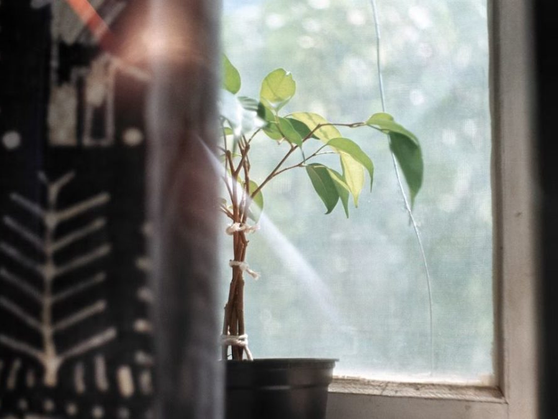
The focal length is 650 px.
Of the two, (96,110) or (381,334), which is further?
(381,334)

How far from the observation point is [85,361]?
0.37m

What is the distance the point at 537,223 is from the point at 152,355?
1.51 ft

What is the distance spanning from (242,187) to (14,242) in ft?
1.28

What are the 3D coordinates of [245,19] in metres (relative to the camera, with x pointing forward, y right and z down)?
(0.85, -0.04, -0.25)

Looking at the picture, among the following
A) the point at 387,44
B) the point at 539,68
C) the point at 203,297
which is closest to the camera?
the point at 203,297

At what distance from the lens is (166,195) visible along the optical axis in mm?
383

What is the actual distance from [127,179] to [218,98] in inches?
3.1

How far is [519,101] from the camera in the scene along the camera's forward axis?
714 millimetres

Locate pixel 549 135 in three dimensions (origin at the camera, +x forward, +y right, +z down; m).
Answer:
(0.64, 0.27, -0.07)

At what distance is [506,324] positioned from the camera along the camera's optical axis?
70 cm

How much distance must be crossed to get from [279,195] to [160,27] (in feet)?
1.49

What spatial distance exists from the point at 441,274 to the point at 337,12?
1.15ft

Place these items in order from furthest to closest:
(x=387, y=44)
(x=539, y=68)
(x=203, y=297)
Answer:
(x=387, y=44) > (x=539, y=68) > (x=203, y=297)

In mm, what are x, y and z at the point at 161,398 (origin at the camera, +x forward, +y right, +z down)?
(364, -66, 106)

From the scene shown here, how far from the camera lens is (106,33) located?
0.39m

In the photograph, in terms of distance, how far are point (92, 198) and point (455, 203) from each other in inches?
19.0

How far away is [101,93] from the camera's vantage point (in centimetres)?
39

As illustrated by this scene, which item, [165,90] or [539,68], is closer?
[165,90]

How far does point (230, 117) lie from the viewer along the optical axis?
0.56 metres

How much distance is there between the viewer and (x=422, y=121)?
0.77 meters

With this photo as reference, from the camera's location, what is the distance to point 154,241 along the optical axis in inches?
14.8

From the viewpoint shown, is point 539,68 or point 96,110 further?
point 539,68
